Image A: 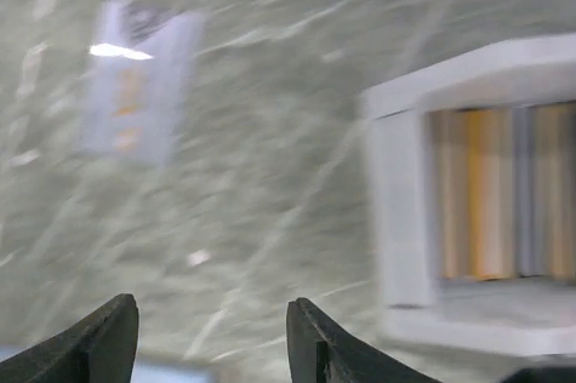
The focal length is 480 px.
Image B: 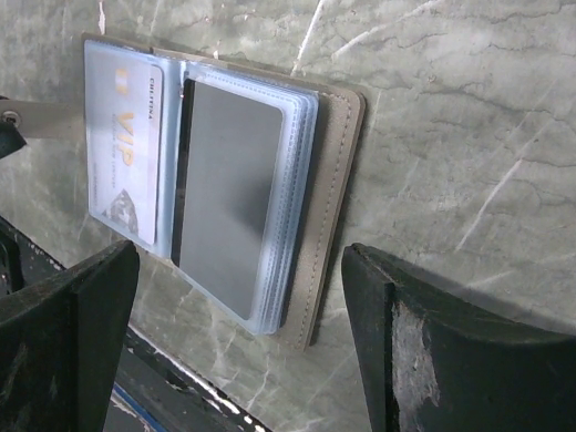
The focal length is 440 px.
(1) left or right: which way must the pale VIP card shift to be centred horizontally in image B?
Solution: right
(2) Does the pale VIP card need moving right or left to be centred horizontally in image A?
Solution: right
